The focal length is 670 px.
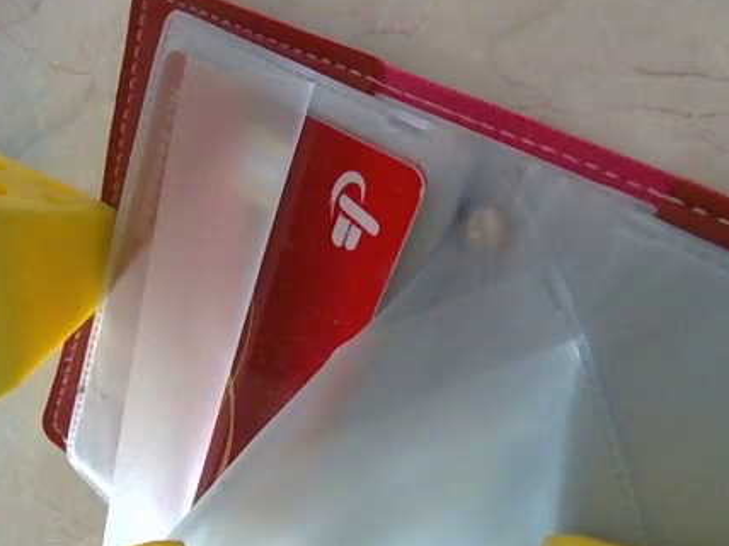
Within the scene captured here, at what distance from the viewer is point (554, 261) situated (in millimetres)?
91

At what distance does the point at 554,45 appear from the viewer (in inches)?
3.66

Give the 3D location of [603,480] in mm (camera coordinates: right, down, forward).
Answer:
(32, 28, 87)

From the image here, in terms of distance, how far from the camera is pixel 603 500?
0.088m

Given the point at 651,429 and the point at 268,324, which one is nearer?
the point at 651,429

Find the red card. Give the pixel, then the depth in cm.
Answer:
(327, 269), 11.0 cm

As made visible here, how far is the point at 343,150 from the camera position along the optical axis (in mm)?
108

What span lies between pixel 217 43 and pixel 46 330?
0.196 ft

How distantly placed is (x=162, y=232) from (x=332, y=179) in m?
0.039

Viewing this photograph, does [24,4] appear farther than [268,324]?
Yes

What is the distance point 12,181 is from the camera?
0.401 feet

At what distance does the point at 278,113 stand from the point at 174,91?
25 millimetres

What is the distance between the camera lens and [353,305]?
0.352 feet

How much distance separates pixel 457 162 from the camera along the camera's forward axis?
0.098 m

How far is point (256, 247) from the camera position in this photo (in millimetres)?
117

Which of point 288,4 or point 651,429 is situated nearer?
point 651,429

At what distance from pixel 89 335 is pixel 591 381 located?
0.336ft

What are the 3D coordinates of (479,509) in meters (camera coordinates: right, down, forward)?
(0.017, 0.035, 0.095)
